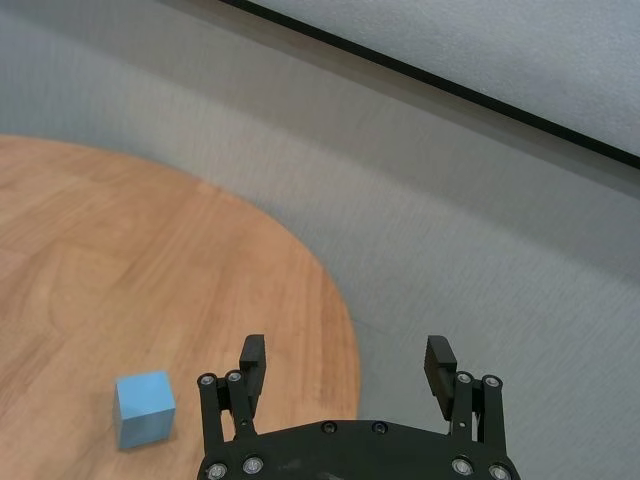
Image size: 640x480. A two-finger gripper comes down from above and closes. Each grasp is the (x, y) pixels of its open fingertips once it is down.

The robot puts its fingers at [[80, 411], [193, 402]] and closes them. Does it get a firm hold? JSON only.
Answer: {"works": true}

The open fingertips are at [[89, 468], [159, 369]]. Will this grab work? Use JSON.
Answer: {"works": true}

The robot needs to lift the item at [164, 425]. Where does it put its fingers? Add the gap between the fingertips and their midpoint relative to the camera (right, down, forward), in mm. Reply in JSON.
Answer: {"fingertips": [[93, 429], [183, 407]], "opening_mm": 53, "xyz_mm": [-114, 112, 249]}

